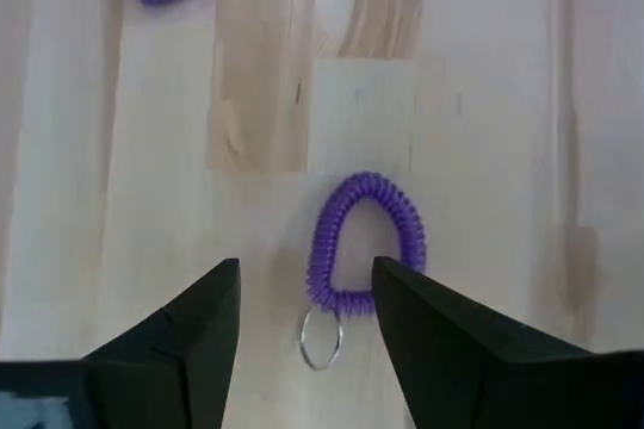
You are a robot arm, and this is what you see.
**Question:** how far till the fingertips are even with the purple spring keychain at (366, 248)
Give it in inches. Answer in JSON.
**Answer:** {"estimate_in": 1.8}

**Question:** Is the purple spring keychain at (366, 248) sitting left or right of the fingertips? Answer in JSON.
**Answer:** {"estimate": "right"}

